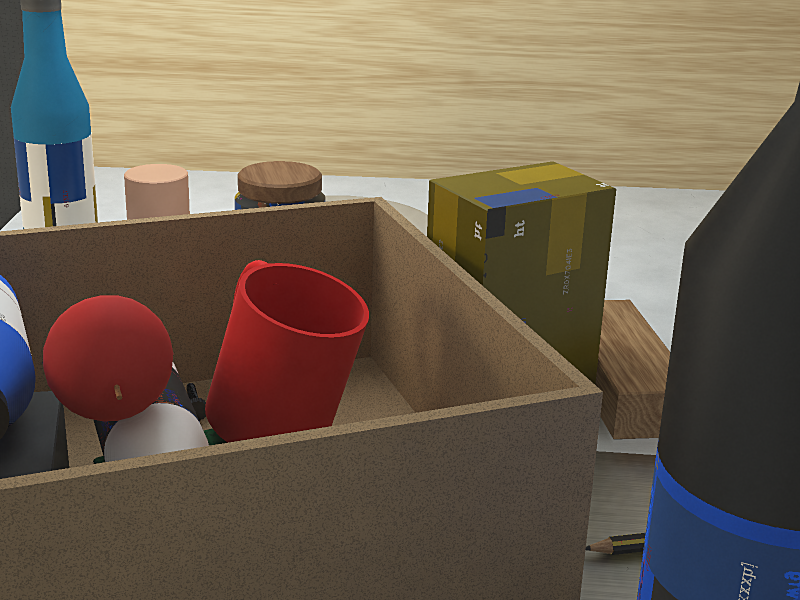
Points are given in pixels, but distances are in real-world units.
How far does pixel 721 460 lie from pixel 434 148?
2.863 ft

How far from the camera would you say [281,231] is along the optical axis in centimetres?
77.5

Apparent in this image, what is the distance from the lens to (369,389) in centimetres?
79.1

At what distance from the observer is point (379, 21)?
1.180 m

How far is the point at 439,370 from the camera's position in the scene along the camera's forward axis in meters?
0.714

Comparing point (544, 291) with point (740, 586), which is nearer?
point (740, 586)

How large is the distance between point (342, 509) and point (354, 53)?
76.0cm

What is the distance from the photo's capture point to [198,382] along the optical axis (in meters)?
0.793

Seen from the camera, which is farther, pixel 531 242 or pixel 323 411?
pixel 531 242

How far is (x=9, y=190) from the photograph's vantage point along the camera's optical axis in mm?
3192

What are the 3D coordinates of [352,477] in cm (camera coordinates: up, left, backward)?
(-7.8, 2.1, -51.2)

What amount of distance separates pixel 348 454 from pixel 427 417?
3.9 centimetres

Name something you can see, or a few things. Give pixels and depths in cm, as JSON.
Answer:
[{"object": "bolt", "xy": [196, 401], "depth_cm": 73.9}]

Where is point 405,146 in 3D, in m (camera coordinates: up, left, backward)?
(0.161, -0.006, -1.230)

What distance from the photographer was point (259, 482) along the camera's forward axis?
1.625 feet

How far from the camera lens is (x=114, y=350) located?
0.551 metres

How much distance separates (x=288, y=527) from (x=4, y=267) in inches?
12.14
